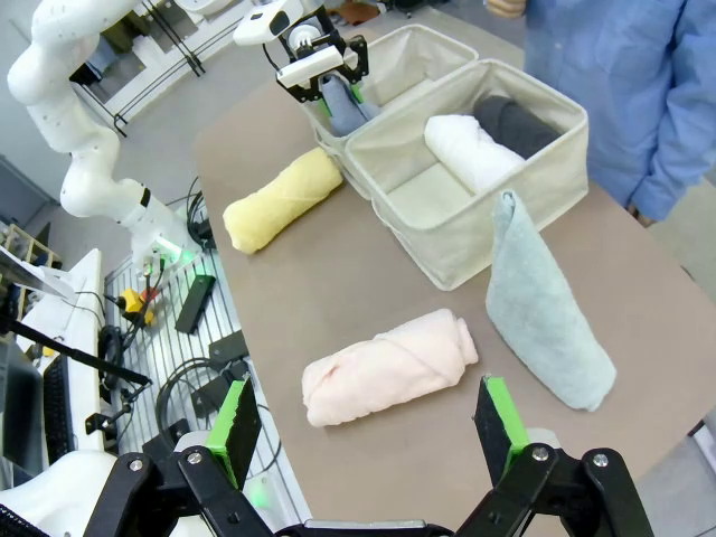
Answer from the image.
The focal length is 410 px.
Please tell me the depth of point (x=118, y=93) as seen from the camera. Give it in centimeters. 349.1
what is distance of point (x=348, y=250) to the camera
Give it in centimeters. 64.7
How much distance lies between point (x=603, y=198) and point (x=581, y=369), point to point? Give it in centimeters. 27.8
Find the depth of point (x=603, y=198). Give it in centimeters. 51.6
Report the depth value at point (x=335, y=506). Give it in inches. 18.3
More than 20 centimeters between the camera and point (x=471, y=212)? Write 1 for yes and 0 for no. 1
